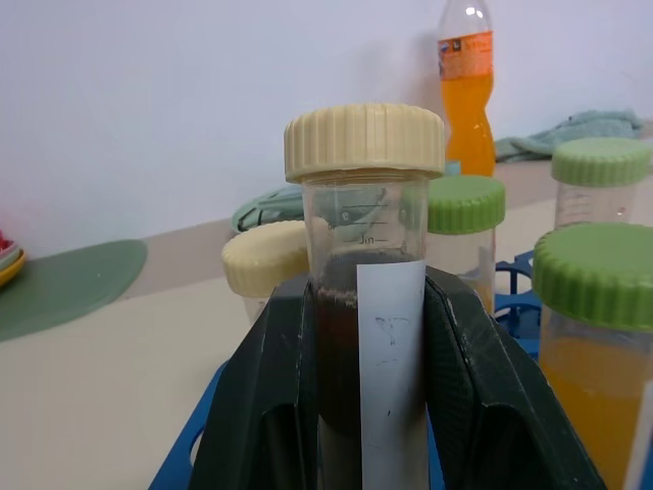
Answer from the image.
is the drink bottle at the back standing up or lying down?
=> standing upright
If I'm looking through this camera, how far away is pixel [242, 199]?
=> approximately 54.7 cm
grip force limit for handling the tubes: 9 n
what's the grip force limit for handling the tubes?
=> 9 n
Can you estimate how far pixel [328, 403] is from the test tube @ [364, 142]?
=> approximately 5.2 cm
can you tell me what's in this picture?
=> a dark gripper is holding a clear tube with a cream lid, with more capped tubes in a blue rack and a bottle of orange drink behind it on a light table.
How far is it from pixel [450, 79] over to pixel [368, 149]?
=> approximately 46.2 cm
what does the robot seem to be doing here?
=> it seems to be picking up or placing a capped tube at a blue rack.
